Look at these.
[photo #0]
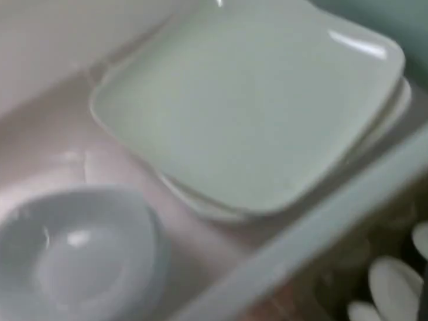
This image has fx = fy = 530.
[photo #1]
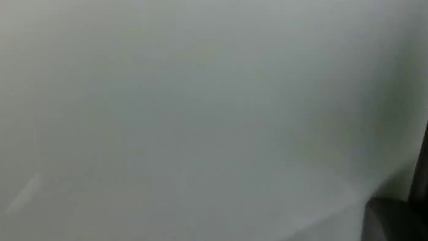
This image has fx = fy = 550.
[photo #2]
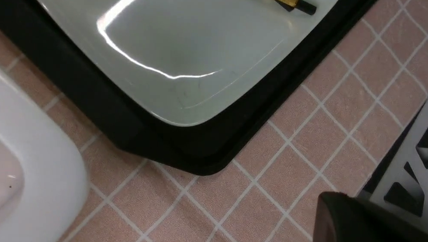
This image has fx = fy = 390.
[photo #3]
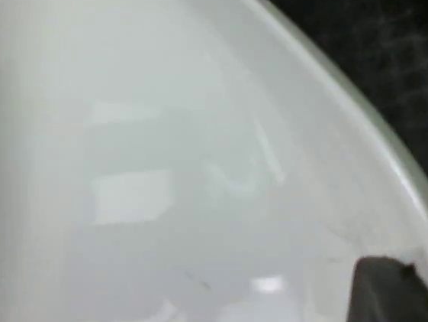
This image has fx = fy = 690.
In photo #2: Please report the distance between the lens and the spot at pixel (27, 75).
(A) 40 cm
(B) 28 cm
B

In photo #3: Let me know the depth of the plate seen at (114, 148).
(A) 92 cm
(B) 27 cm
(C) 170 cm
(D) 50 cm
B

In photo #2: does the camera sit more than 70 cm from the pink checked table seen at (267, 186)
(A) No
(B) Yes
A

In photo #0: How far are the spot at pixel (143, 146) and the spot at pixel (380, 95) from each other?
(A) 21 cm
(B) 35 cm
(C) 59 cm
A

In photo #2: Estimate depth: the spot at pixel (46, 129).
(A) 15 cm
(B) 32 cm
A

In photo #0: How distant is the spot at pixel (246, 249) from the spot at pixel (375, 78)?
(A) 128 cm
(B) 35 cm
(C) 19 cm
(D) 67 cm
C

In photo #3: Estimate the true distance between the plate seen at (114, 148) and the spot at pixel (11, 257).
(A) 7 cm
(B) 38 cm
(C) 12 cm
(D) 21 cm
A

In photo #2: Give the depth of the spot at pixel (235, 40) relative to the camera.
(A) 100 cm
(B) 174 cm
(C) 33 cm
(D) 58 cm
C

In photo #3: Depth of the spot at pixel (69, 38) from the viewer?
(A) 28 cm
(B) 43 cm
A

